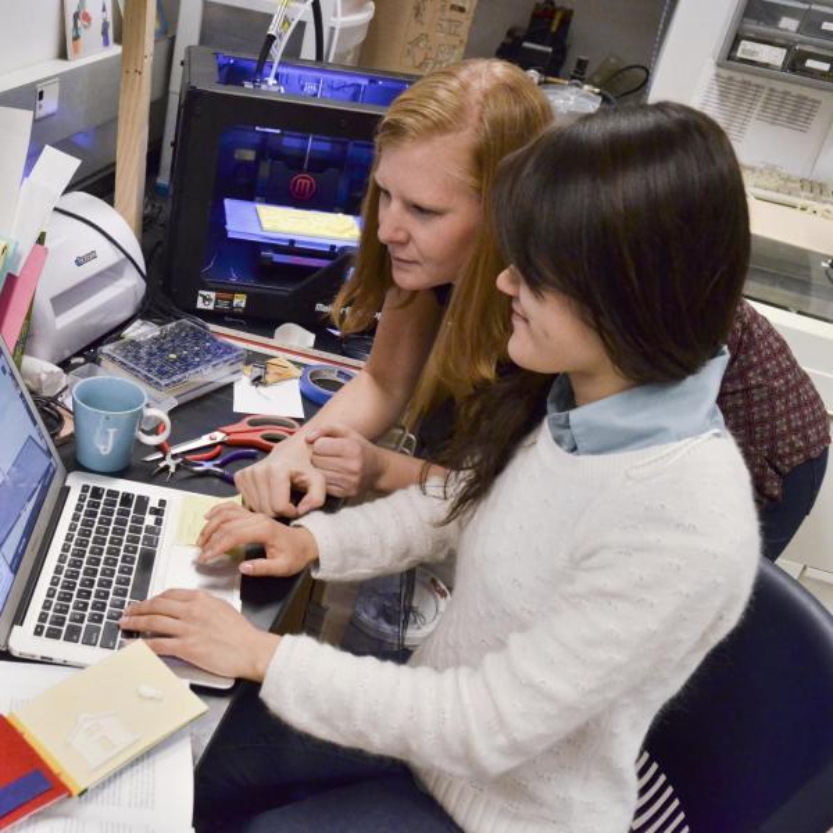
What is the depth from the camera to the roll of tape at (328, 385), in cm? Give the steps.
Edge pixels: (299, 379), (351, 379)
Physical size across the view ≈ 8.5 cm
Apparent size = 351 − 299 = 52 px
Focal length ≈ 870 px
Depth = focal length × physical size / apparent size = 870 × 8.5 / 52 = 142.2 cm
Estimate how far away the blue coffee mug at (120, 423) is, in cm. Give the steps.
Edge pixels: (116, 376), (116, 474)
Physical size across the view ≈ 12.0 cm
Apparent size = 474 − 376 = 98 px
Depth = focal length × physical size / apparent size = 870 × 12.0 / 98 = 106.5 cm
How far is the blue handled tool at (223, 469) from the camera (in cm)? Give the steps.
Edge pixels: (182, 467), (260, 455)
Physical size across the view ≈ 10.3 cm
Apparent size = √((260 − 182)² + (467 − 455)²) = 79 px
Depth = focal length × physical size / apparent size = 870 × 10.3 / 79 = 113.4 cm
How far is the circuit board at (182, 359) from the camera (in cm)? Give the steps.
Edge pixels: (112, 362), (239, 346)
Physical size across the view ≈ 19.4 cm
Apparent size = √((239 − 112)² + (362 − 346)²) = 128 px
Depth = focal length × physical size / apparent size = 870 × 19.4 / 128 = 131.9 cm
